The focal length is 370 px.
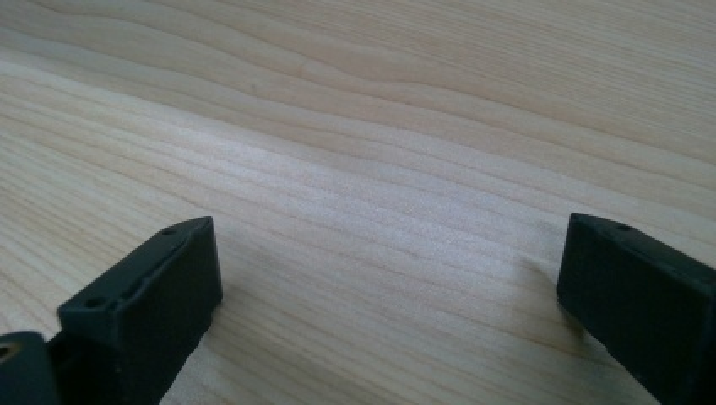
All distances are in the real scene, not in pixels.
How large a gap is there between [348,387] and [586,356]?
0.064m

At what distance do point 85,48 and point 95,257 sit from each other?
0.280 feet

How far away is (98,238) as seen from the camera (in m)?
0.111

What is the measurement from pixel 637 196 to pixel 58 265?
177 millimetres

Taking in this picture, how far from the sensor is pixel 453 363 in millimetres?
98

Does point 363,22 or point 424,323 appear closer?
point 424,323

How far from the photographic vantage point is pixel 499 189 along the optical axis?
0.116 meters

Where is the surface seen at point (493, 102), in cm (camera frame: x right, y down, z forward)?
(4.7, -3.5, 12.7)

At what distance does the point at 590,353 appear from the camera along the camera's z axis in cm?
9.8

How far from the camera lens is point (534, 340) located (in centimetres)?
10.0

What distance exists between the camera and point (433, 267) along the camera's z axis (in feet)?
0.354

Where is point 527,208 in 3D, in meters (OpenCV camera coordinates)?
(0.053, 0.002, 0.114)

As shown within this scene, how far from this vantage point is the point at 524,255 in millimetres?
109

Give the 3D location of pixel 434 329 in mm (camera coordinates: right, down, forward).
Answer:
(21, 35, 101)

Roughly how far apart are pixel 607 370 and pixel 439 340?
44mm

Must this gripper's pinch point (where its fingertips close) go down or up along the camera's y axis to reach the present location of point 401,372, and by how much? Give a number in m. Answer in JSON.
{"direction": "down", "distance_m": 0.039}

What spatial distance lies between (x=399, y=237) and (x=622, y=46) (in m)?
0.113

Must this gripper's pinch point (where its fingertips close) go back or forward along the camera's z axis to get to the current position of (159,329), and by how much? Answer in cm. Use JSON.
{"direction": "back", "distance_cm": 5.5}

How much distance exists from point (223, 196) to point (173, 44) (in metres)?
0.069

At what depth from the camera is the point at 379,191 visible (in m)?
0.116

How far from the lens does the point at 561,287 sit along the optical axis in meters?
0.100

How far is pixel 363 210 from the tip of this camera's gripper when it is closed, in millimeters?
8

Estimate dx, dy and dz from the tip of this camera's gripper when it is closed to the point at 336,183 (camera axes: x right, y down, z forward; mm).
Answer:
(-15, -13, 5)

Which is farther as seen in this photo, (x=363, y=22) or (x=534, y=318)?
(x=363, y=22)
